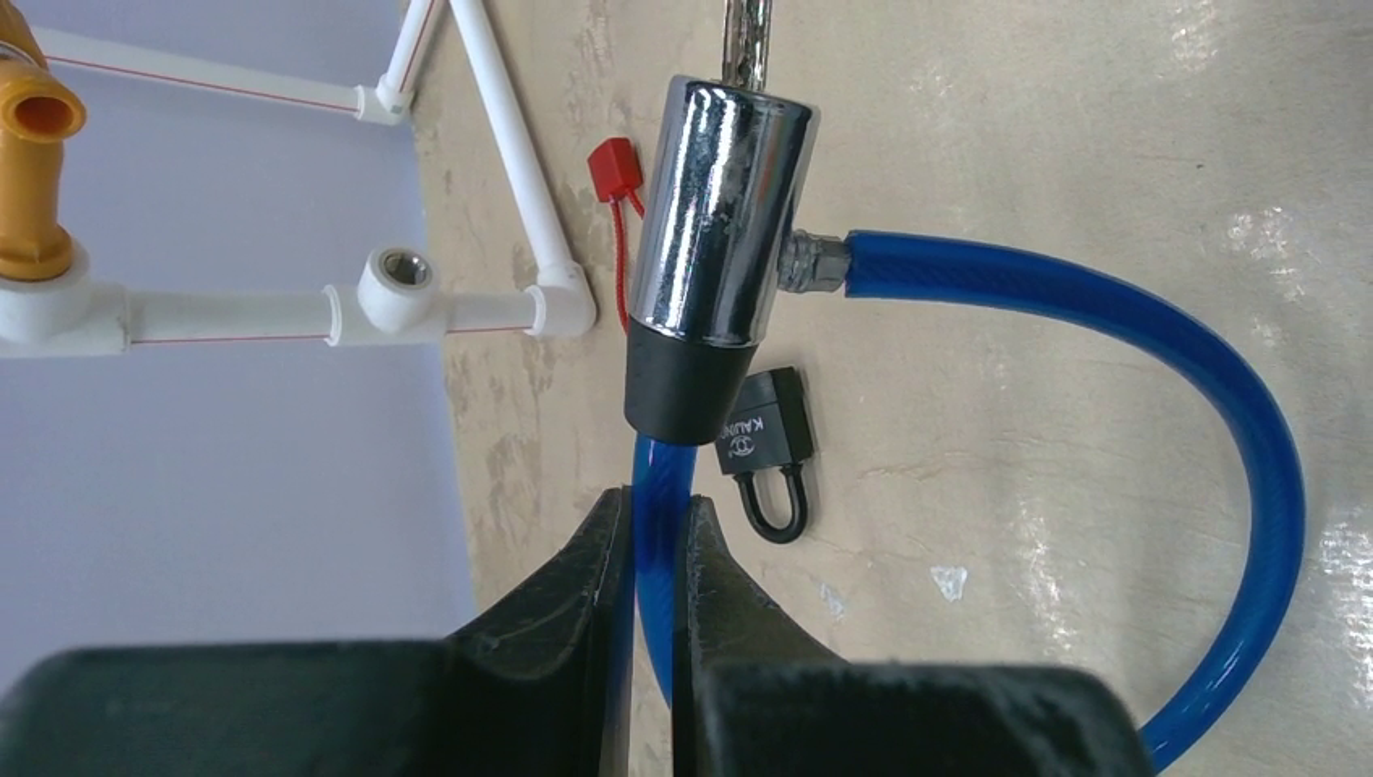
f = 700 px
What's the grasp width for the chrome cylinder at (735, 136), in centimeters? Just the number.
=> 2.1
Where along the depth axis is the small black padlock at (765, 441), counting from the camera, in centimeters? Just the number.
=> 34.9
From the image, estimate how long the chrome cylinder at (735, 136) really is. Report lengths in centimeters. Just the number.
=> 3.7
Give the depth of the chrome cylinder at (735, 136) relative to the camera. Report lengths in centimeters. Just the number.
=> 9.4
